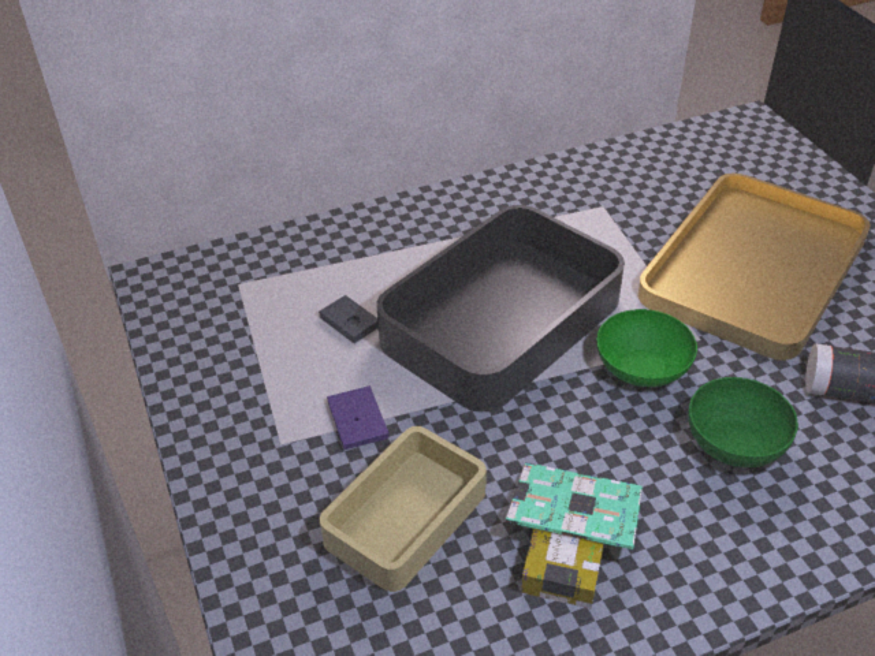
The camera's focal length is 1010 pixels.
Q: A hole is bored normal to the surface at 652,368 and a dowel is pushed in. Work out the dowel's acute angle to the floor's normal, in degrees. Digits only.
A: 0
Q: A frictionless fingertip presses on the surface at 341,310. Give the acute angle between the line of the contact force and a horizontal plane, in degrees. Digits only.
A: 90
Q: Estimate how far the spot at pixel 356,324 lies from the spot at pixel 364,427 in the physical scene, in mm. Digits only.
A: 164
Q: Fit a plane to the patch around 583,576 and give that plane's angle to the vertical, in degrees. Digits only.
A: 90
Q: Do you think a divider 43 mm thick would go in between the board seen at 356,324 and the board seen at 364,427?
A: yes
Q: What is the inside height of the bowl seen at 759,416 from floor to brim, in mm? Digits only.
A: 40
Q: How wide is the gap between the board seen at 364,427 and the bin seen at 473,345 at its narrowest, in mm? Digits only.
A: 51
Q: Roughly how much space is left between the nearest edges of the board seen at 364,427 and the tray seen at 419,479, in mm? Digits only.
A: 29
